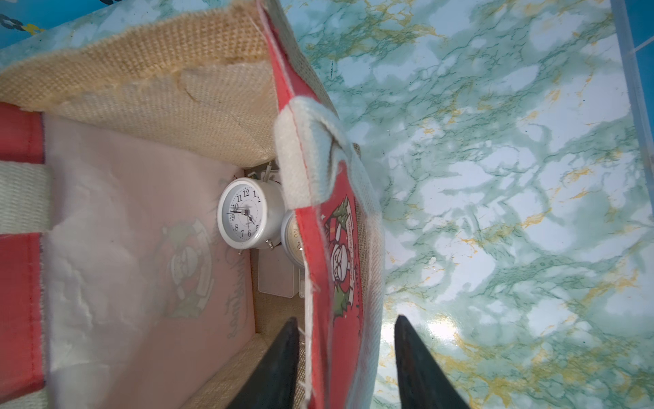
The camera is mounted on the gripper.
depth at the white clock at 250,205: 277 mm
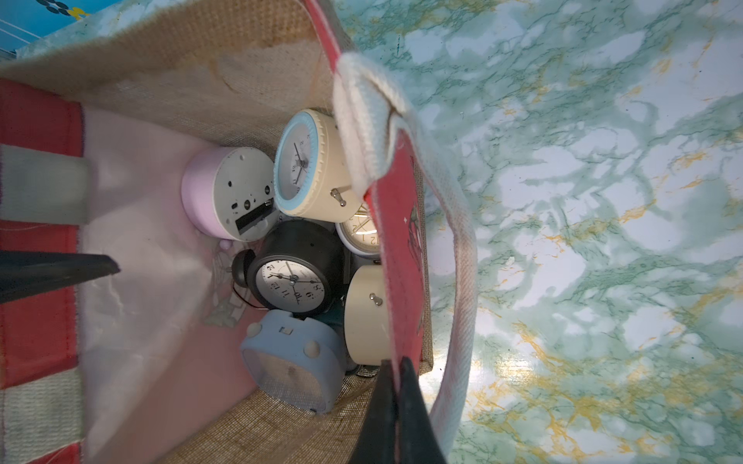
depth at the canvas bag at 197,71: 131 mm
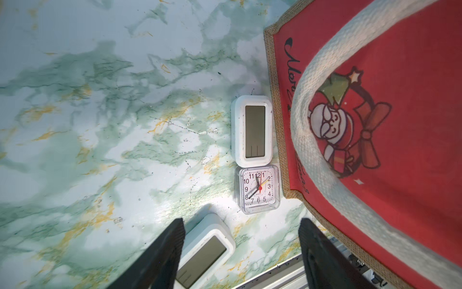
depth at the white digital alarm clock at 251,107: 211 mm
